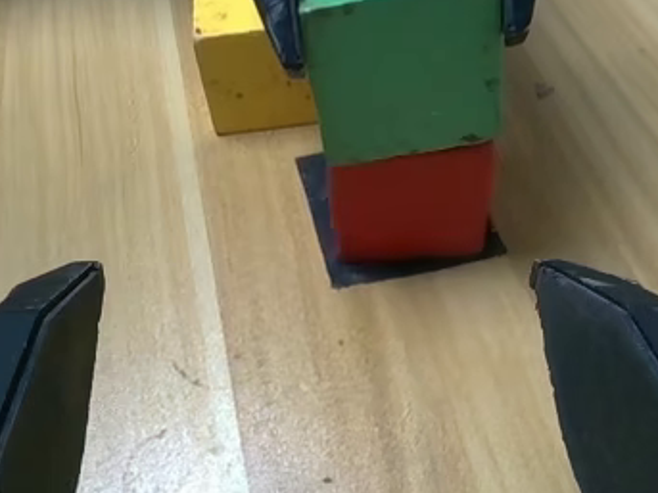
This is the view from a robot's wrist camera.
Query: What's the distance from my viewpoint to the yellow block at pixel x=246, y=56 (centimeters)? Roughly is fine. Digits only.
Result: 23
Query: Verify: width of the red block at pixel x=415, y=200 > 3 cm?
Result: yes
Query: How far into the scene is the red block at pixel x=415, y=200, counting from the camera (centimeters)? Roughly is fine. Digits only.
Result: 19
